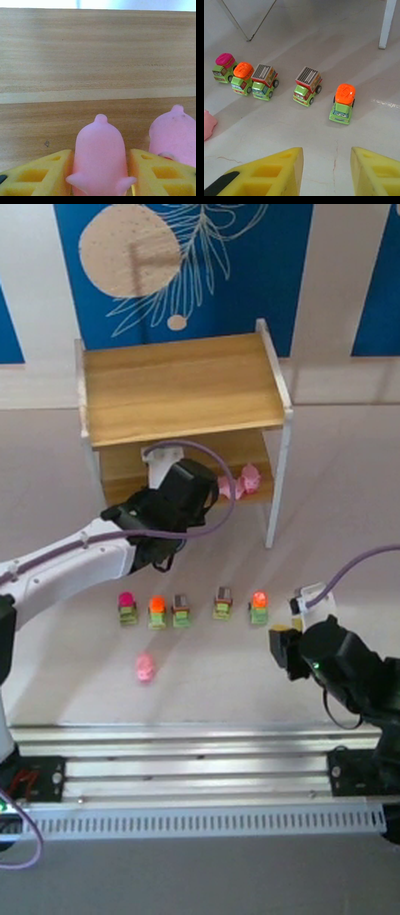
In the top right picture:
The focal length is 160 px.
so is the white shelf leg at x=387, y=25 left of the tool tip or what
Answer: no
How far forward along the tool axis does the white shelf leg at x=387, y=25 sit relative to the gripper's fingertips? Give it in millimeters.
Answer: about 195 millimeters
